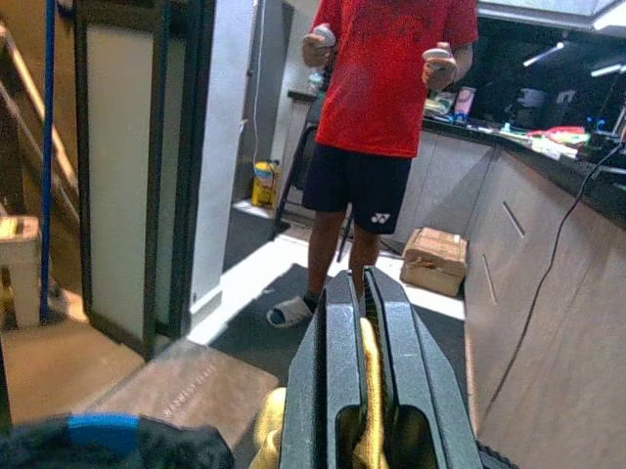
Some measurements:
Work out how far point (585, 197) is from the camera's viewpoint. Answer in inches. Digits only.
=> 32.2
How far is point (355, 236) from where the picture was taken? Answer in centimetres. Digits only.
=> 132.7
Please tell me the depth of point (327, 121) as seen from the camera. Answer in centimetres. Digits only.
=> 120.0
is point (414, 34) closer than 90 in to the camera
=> yes
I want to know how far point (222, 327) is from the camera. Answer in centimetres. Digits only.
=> 131.0
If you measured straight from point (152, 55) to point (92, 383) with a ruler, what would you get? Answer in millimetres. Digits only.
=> 839
